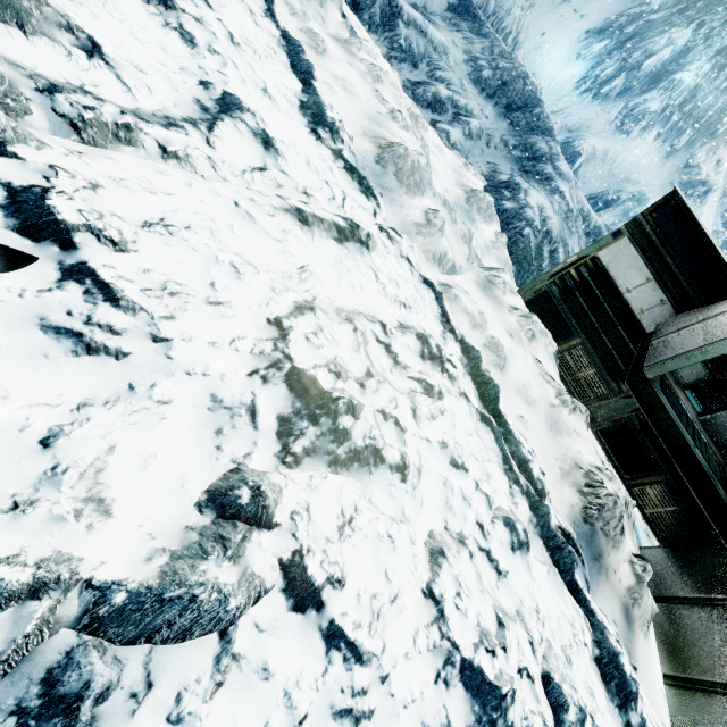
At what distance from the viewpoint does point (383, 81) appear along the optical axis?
895cm

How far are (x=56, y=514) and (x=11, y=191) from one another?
159 cm

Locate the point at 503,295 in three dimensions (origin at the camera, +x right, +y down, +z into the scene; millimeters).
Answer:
(3268, -1575, 8469)

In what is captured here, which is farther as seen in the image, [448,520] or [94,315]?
[448,520]

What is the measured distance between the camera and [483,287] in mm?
8258

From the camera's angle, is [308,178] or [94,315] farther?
[308,178]

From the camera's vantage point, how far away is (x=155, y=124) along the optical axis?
9.51 ft

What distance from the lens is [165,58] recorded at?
365 cm

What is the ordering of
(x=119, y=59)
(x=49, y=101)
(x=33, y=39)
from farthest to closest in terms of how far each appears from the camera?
1. (x=119, y=59)
2. (x=33, y=39)
3. (x=49, y=101)

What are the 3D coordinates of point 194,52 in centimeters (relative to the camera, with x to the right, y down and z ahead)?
(-191, -351, 411)

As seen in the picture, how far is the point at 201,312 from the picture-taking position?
93.0 inches

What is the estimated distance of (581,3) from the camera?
26.6 m

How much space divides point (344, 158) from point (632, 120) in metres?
29.7

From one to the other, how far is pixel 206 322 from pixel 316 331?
903 mm

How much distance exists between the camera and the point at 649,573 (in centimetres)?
619

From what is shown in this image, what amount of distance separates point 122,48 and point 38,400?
11.0 ft

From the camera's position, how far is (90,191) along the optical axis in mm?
2115

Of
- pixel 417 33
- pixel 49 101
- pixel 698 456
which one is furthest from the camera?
pixel 417 33

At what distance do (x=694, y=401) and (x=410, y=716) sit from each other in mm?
7411

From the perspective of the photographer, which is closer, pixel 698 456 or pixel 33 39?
pixel 33 39

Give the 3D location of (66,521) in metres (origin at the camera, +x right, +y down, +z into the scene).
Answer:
(-1.13, 0.60, 1.38)

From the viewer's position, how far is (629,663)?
4539 mm

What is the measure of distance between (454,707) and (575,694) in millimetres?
1956
